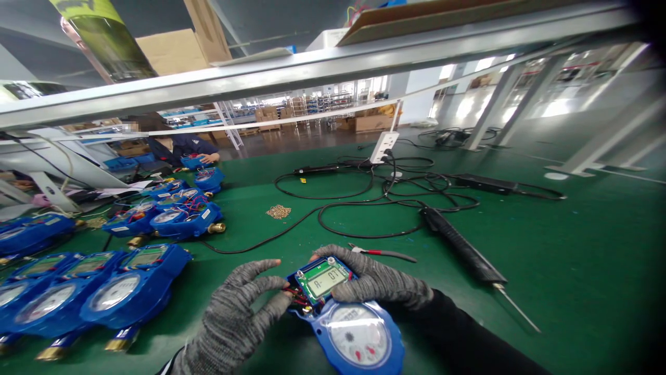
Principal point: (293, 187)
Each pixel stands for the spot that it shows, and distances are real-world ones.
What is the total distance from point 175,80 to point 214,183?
1.601 feet

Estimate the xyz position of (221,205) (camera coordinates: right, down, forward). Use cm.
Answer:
(-29.2, 9.6, 65.2)

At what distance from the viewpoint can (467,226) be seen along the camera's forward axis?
38.5 centimetres

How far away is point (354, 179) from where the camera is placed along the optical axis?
672 millimetres

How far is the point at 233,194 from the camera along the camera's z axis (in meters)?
0.75

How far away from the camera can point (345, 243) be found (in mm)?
384

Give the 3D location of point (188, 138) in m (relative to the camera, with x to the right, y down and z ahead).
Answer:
(-0.825, -0.505, 1.263)

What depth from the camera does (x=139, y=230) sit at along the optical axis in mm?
480

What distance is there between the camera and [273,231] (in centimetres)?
45.6

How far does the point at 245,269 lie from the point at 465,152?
1.19 m

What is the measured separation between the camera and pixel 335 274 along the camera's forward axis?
0.750 feet

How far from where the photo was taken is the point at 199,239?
1.571 ft

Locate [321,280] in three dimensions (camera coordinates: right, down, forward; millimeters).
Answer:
(38, 171, 224)

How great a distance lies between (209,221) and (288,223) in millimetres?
227

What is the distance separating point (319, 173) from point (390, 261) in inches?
20.63

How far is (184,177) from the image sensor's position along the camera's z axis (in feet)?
3.73

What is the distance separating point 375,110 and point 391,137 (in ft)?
17.69

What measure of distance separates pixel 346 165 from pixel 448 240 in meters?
0.53
